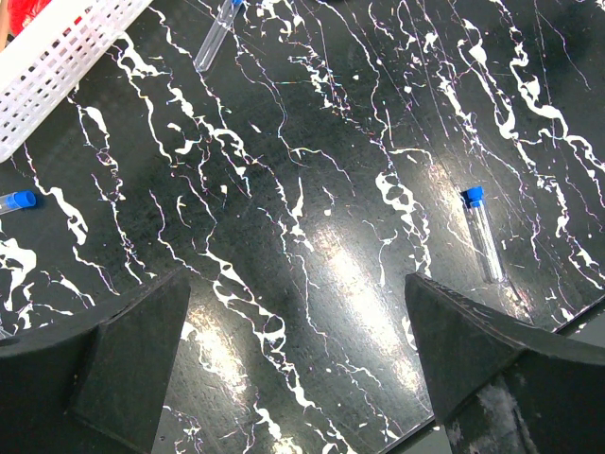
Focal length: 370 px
Q: How far are the fingers' ends from the white basket located at column 55, row 51?
A: The gap between the jaw tips and the white basket located at column 55, row 51 is about 223 millimetres.
Q: is the gripper right of the blue cap located at column 24, row 199
Answer yes or no.
A: Yes.
Q: Along the tool's pointing axis, how far past the tip is the blue cap located at column 24, row 199?
A: The approach depth from the fingertips to the blue cap located at column 24, row 199 is about 120 millimetres.
